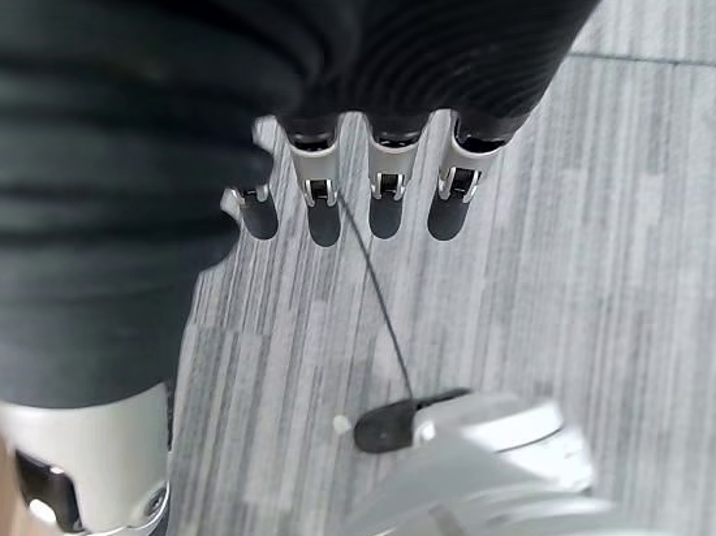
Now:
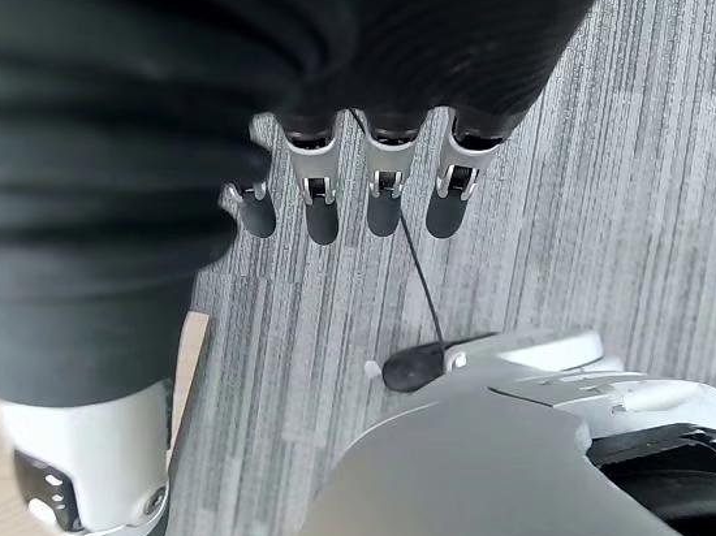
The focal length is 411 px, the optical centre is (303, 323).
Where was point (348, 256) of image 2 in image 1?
[318, 310]
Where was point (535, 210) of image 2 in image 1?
[496, 272]
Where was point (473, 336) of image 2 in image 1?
[441, 393]
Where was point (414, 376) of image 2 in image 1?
[385, 438]
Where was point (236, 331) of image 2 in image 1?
[198, 383]
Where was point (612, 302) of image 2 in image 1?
[570, 361]
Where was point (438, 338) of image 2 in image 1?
[407, 394]
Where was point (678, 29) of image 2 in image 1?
[618, 115]
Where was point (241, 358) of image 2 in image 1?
[203, 412]
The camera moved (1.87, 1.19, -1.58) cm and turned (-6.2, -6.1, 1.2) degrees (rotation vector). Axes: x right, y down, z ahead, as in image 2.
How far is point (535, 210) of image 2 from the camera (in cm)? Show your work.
In image 1: (496, 272)
Lens distortion: small
Corrected for the turn = (496, 272) rotated by (6.2, 6.1, -1.2) degrees = (556, 217)
Parallax in x = 556 − 535 = 21 px
Pixels from centre = 556 − 303 = 253 px
Depth = (focal length × move right − pixels from centre × move ahead) ÷ parallax = (411 × 1.87 − 253 × (-1.58)) ÷ 21 = (768.57 − (-399.74)) ÷ 21 = 1168.31 ÷ 21 = 55.6 cm
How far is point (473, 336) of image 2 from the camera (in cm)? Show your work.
In image 1: (441, 393)
Lens distortion: small
Corrected for the turn = (441, 393) rotated by (6.2, 6.1, -1.2) degrees = (491, 346)
Parallax in x = 491 − 473 = 18 px
Pixels from centre = 491 − 303 = 188 px
Depth = (focal length × move right − pixels from centre × move ahead) ÷ parallax = (411 × 1.87 − 188 × (-1.58)) ÷ 18 = (768.57 − (-297.04)) ÷ 18 = 1065.61 ÷ 18 = 59.2 cm
